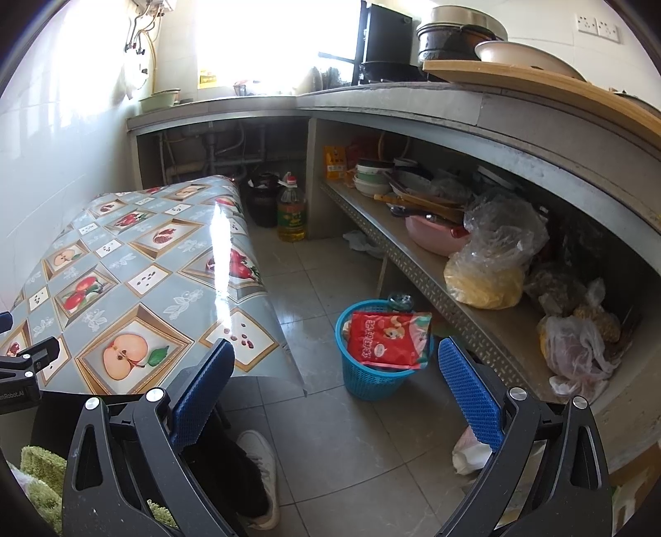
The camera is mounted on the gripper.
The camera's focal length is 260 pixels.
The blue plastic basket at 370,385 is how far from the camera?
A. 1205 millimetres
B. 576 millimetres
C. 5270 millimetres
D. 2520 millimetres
B
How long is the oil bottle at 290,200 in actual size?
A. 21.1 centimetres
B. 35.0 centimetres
B
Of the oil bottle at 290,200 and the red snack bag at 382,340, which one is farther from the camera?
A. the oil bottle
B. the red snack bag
A
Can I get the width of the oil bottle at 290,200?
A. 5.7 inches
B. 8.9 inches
A
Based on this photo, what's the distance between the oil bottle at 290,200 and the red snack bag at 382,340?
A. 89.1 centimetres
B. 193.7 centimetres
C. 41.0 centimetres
A
